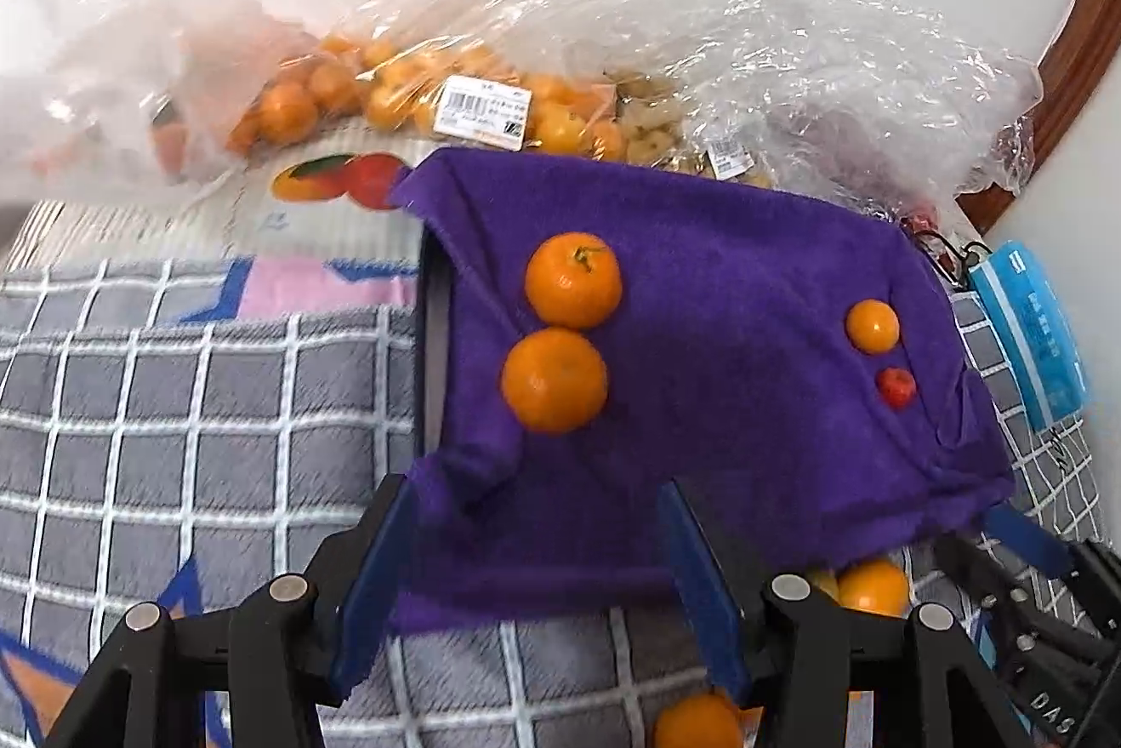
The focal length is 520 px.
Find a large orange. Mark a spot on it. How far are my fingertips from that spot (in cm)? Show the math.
Where the fingertips would meet: at (537, 489), depth ≈ 13.1 cm
Large orange: at (554, 378), depth ≈ 19.1 cm
Ahead = object depth - fingertip depth = 19.1 - 13.1 = 6.0 cm
Right of the fingertips ≈ 0.6 cm
Down from the fingertips ≈ -2.5 cm
Distance = √(ahead² + right² + down²) = √(6.0² + 0.6² + (-2.5)²) = 6.5 cm
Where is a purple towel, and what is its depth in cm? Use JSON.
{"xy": [739, 381], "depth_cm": 24.4}
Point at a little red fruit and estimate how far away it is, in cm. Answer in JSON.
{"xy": [895, 381], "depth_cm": 24.6}
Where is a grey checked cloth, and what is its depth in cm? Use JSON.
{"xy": [105, 443], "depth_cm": 16.6}
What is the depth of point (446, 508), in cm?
15.7
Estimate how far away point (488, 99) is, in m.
0.281
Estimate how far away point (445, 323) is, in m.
0.217
